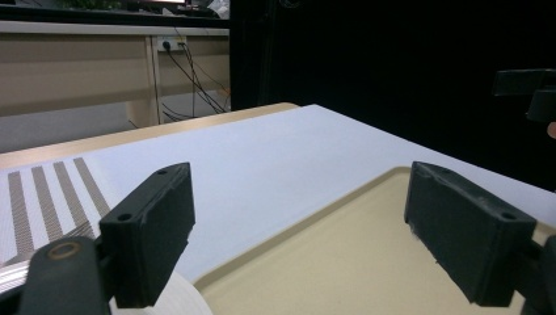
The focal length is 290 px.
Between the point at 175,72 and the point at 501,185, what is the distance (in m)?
1.674

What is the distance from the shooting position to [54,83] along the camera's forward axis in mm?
1221

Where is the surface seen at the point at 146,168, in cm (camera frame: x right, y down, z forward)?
(-18.2, 1.5, 39.2)

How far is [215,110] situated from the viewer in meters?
2.178

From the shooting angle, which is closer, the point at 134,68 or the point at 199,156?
the point at 199,156

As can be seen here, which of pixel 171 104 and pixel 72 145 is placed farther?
pixel 171 104

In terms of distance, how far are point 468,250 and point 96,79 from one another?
1621 mm

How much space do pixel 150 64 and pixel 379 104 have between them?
1.206 meters

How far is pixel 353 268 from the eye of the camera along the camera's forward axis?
26.7 cm

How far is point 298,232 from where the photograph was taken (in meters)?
0.302

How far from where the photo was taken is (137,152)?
42.5cm

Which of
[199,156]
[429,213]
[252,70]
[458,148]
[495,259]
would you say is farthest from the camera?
[252,70]

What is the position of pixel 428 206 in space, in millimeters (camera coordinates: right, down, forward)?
(46, 15, 88)

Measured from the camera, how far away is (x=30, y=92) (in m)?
1.173

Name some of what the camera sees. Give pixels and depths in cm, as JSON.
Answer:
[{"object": "tray", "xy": [341, 256], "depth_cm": 27.9}]

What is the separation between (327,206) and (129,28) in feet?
4.721

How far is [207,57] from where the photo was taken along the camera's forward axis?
5.862 feet

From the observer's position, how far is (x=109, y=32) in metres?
1.286
